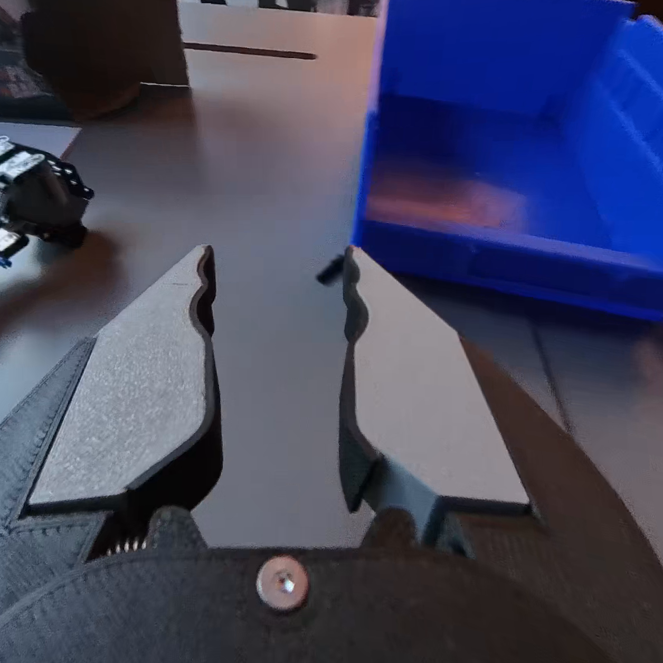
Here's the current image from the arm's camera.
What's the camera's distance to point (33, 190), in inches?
8.6 in
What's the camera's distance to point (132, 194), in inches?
11.7 in
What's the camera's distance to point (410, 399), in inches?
3.3 in
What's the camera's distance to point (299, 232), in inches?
11.6 in
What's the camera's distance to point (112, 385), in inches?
3.1 in
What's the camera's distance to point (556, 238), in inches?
12.8 in
